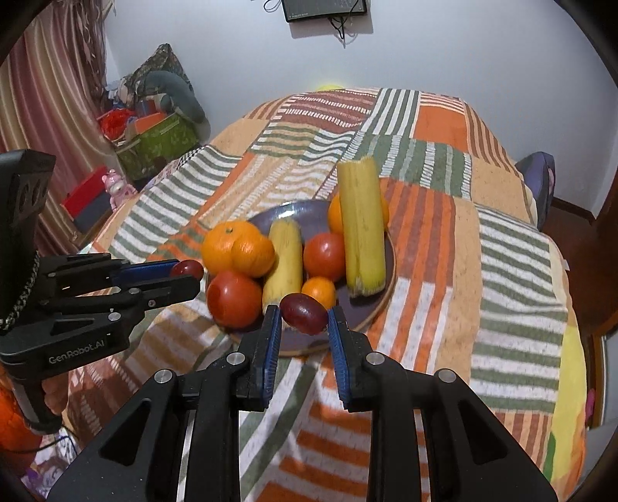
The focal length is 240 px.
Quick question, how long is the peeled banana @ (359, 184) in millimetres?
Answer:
approx. 104mm
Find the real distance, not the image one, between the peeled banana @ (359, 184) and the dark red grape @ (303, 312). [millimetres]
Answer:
approx. 106mm
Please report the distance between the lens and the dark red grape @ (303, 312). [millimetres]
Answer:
approx. 118mm
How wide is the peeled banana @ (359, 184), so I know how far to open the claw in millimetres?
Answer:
approx. 32mm
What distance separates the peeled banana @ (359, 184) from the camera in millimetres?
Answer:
approx. 170mm
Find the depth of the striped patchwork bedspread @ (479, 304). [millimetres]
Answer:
approx. 174mm
